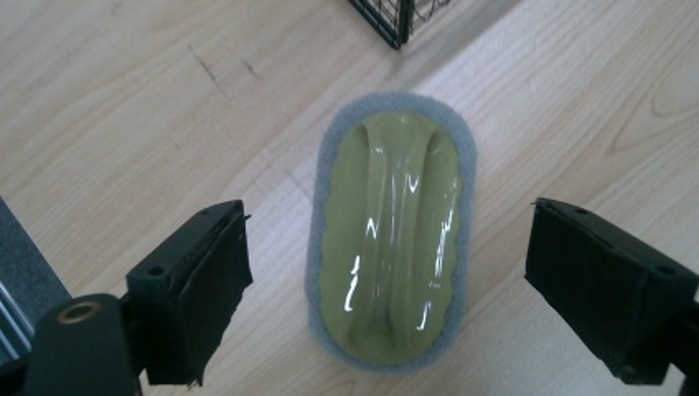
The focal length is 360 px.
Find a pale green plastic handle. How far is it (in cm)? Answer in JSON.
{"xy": [391, 210], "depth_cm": 15.7}
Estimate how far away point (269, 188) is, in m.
0.202
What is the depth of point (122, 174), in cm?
21.4
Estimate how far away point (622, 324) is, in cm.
7.0
